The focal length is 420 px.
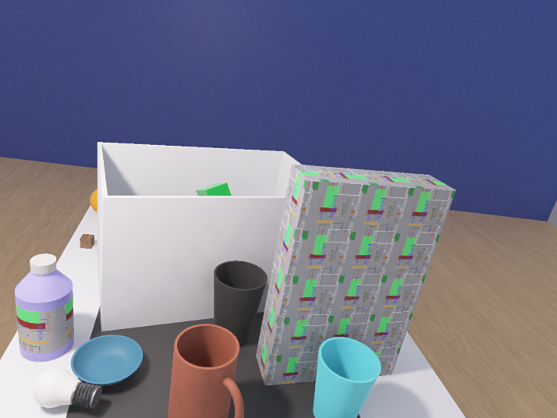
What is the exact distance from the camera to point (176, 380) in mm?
470

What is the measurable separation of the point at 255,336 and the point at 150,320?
6.65 inches

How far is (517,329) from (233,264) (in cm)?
232.7

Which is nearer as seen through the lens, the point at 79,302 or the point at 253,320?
the point at 253,320

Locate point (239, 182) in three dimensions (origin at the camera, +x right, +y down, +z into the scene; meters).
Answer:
(-0.084, -0.056, 0.903)

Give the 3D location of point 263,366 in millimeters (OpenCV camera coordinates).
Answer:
(-22, 224, 598)

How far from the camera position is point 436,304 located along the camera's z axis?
2.50m

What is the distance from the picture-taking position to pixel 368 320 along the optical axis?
1.928 ft

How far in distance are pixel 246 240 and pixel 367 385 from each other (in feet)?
0.91

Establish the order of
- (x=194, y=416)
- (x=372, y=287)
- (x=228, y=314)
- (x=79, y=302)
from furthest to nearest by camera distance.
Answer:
(x=79, y=302) → (x=228, y=314) → (x=372, y=287) → (x=194, y=416)

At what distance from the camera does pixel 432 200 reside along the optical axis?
530 millimetres

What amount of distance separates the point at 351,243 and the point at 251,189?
1.421 ft

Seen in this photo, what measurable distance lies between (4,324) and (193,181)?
4.754 feet

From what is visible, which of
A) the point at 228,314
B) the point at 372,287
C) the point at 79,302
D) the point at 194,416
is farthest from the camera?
the point at 79,302

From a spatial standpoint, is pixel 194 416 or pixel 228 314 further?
pixel 228 314

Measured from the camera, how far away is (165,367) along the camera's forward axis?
0.59 meters

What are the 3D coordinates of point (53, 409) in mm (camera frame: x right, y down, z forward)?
(-270, 241, 498)

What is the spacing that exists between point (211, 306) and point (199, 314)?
23mm

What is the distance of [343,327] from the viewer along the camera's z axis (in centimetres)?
58.0

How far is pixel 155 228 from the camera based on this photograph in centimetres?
59.3

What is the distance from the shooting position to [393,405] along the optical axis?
0.60 metres

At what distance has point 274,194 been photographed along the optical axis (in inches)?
37.41

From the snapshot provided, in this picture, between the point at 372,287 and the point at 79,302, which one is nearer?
the point at 372,287
